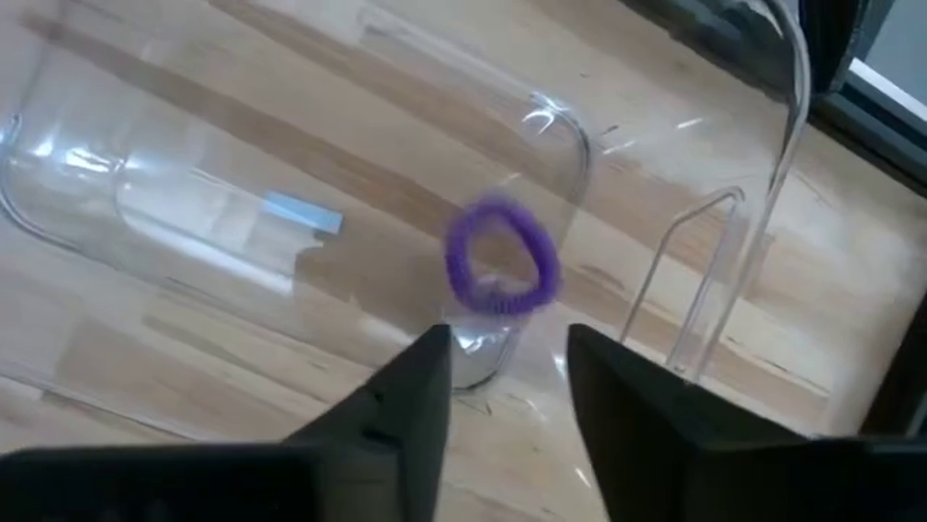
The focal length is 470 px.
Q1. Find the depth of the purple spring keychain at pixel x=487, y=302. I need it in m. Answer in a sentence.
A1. The purple spring keychain at pixel x=487, y=302 lies at roughly 0.226 meters from the camera.

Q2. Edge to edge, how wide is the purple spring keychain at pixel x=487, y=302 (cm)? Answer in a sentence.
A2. A gripper closing on the purple spring keychain at pixel x=487, y=302 needs an opening of about 5.2 centimeters.

